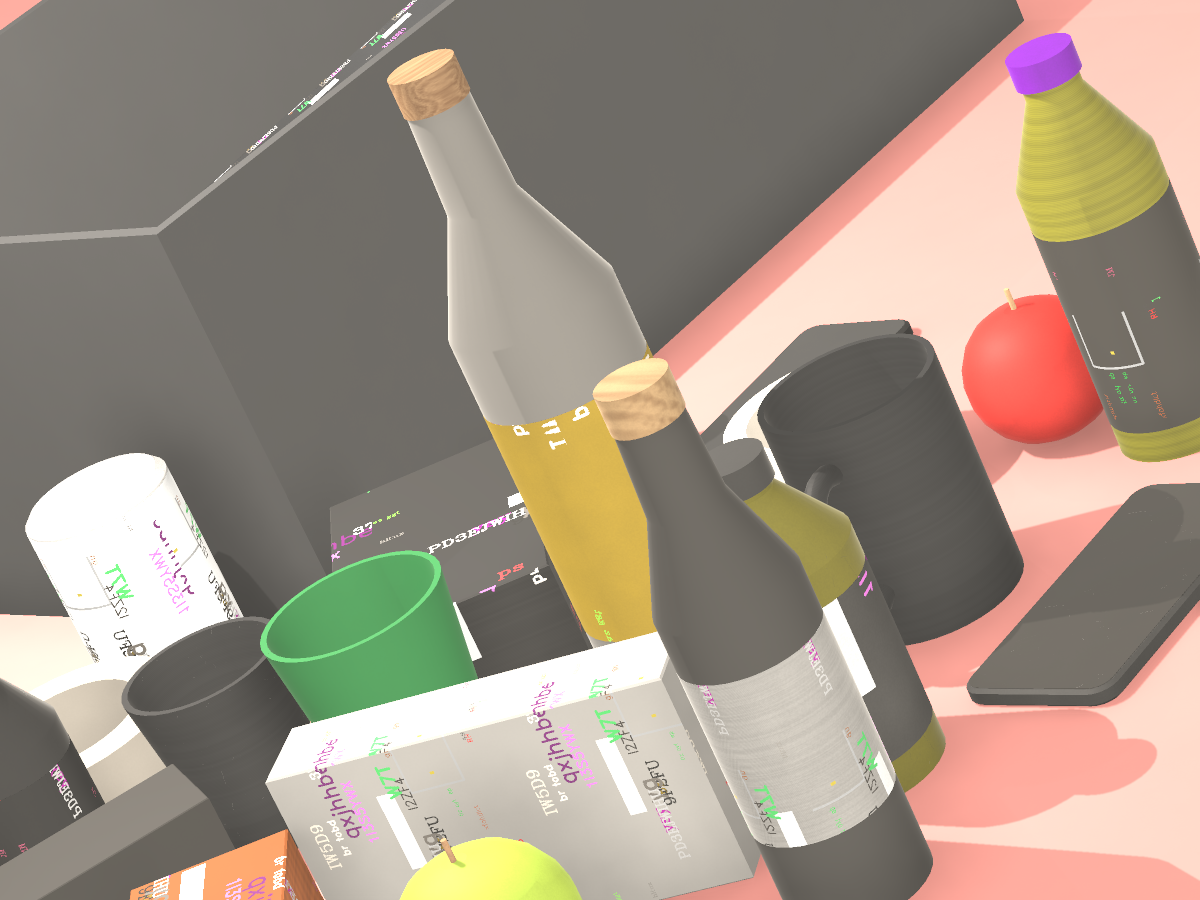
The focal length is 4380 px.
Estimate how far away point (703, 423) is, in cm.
214.4
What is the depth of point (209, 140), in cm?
254.7
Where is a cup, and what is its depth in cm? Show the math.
Pixel: (219, 720)
Edge pixels: (176, 766), (305, 716)
Size in the image = √((305 − 176)² + (766 − 716)²) = 138 px
Physical size ≈ 6.0 cm
Depth = focal length × physical size ÷ size in the image = 4380 × 6.0 ÷ 138 = 190.4 cm
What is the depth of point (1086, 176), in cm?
185.1
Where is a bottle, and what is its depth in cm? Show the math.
Pixel: (536, 351)
Edge pixels: (465, 376), (627, 302)
Size in the image = √((627 − 465)² + (376 − 302)²) = 178 px
Physical size ≈ 7.5 cm
Depth = focal length × physical size ÷ size in the image = 4380 × 7.5 ÷ 178 = 184.6 cm
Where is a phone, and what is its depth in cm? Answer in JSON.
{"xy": [1103, 608], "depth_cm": 179.2}
